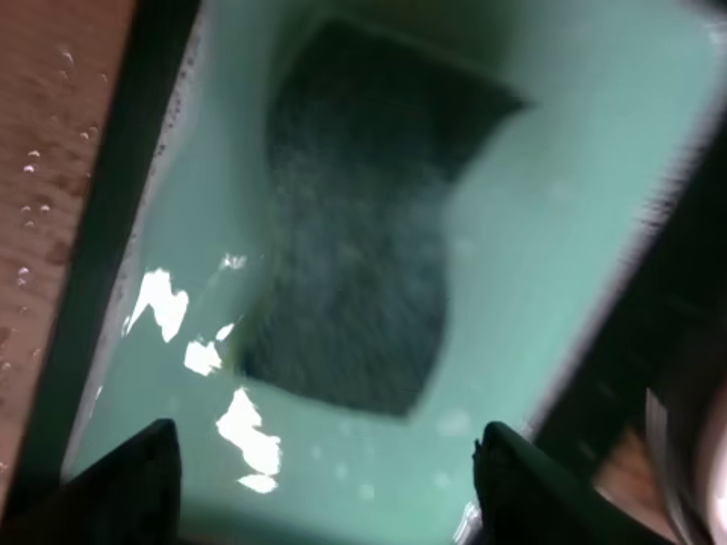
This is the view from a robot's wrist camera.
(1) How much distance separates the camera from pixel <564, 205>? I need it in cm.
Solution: The depth is 18.1 cm.
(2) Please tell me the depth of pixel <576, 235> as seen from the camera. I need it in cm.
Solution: Roughly 18.6 cm.
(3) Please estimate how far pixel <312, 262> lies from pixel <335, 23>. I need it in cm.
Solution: Best guess: 7.7 cm.
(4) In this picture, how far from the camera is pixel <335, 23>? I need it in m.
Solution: About 0.149 m from the camera.
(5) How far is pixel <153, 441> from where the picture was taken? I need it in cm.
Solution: It's about 8.0 cm away.
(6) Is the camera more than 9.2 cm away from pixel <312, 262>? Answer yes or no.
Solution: yes
